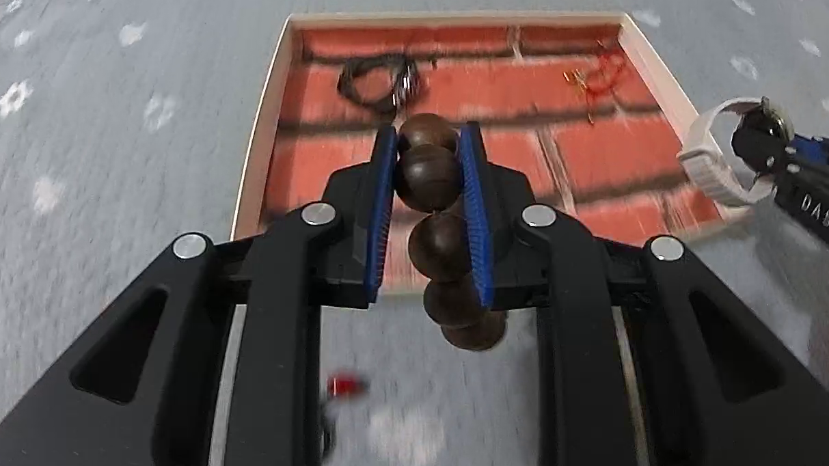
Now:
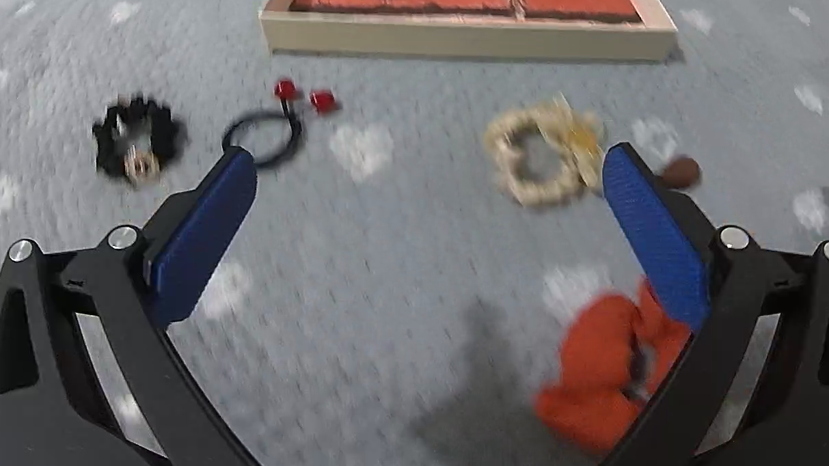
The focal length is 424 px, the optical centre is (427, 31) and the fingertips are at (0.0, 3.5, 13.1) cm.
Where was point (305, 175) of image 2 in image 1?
out of view
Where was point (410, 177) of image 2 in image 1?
[473, 464]
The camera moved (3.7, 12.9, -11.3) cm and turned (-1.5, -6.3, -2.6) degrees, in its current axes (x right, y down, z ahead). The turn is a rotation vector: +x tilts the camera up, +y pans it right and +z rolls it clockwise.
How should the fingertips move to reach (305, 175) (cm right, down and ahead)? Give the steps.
Match in image 1: out of view, so can't triangulate
Depth by eye ≈ 23.7 cm
Right of the camera ≈ -7.3 cm
Down from the camera ≈ 8.7 cm
From the fingertips = (right, down, depth) - fingertips = (-7.3, 8.7, 23.7) - (0.0, 3.5, 13.1) = (-7.3, 5.2, 10.6) cm
Would closing now pinch that exact spot? no
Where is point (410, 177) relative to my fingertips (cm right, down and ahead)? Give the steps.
Match in image 1: (473, 464)
Lens distortion: too large to triangulate
Depth by eye ≈ 24.0 cm
Right of the camera ≈ -1.0 cm
Down from the camera ≈ 8.6 cm
From the fingertips = (right, down, depth) - fingertips = (-1.0, 8.6, 24.0) - (0.0, 3.5, 13.1) = (-1.0, 5.1, 10.9) cm
Would closing now pinch that exact spot? no
